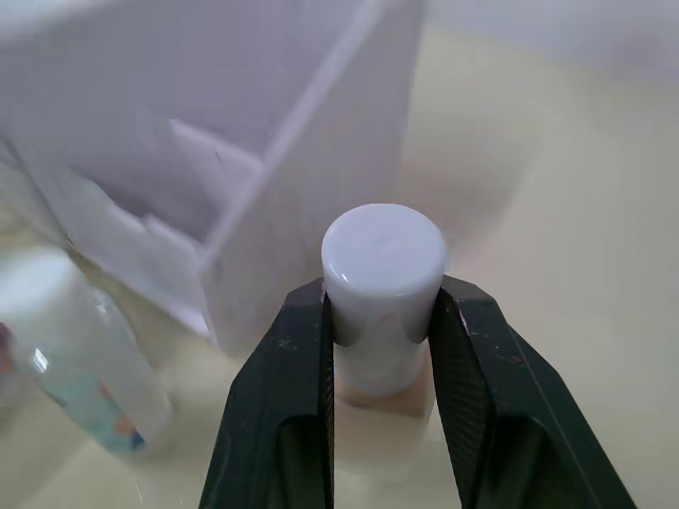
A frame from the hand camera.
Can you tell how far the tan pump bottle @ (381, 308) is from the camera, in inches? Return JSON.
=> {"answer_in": 3.1}
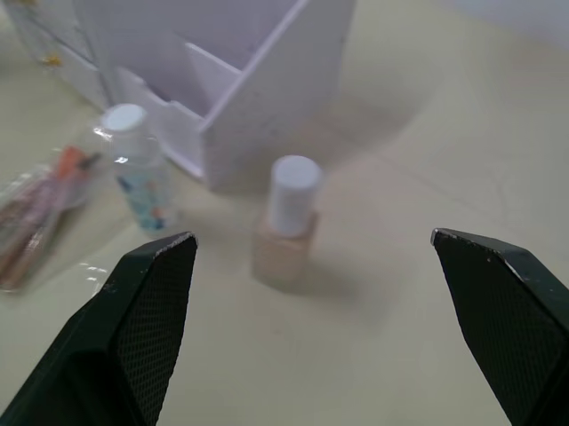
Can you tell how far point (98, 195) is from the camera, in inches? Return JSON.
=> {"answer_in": 10.9}
